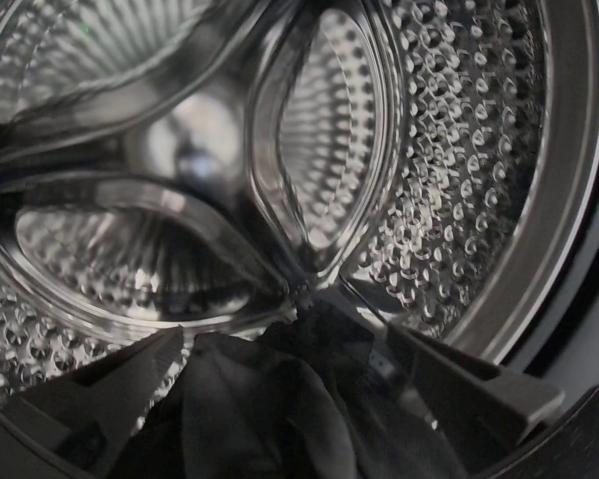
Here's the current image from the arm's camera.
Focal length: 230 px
What's the straight distance from the surface at 248,197 over to the steel drum seen at 211,141?
[a] 11 centimetres
[b] 6 centimetres
b

how far away is the steel drum seen at 211,141 from the camera in this shot
[a] 4 centimetres
[b] 8 centimetres
[c] 17 centimetres
[d] 2 centimetres
c

Give me the depth of the surface at 354,62.
[a] 7 centimetres
[b] 13 centimetres
[c] 23 centimetres
[d] 4 centimetres
c

Please report the distance between the lens and the surface at 450,281.
[a] 40 centimetres
[b] 23 centimetres
b

Need depth of the surface at 444,193 from the camera.
[a] 23 centimetres
[b] 11 centimetres
[c] 16 centimetres
[d] 34 centimetres
a

Which sits further from the lens, the surface at 424,124 or the surface at 296,268?
[a] the surface at 424,124
[b] the surface at 296,268
b

Taking depth into account, what's the distance between the surface at 424,124 and the surface at 450,281?
[a] 12 centimetres
[b] 18 centimetres
b

